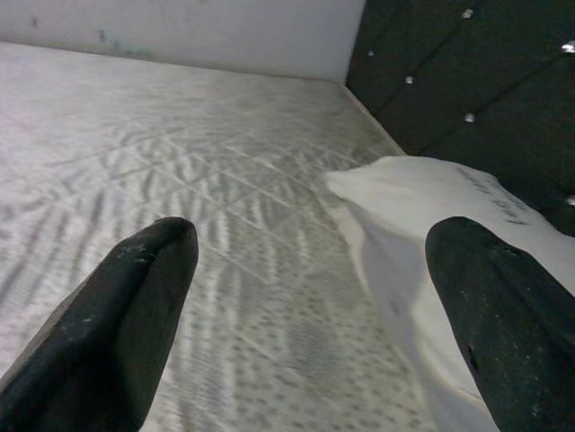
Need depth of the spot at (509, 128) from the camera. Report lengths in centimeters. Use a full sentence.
Relative to the camera, the spot at (509, 128) sits at a depth of 66.5 cm.
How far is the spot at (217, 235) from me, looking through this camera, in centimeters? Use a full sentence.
Seen from the camera, the spot at (217, 235) lies at a depth of 59.3 cm.
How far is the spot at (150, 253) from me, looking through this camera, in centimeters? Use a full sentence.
Along the camera's viewing axis, the spot at (150, 253) is 7.5 cm out.
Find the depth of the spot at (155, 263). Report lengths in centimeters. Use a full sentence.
The estimated depth of the spot at (155, 263) from the camera is 7.4 cm.
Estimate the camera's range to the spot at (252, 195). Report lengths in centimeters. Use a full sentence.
The distance from the camera to the spot at (252, 195) is 69.4 cm.
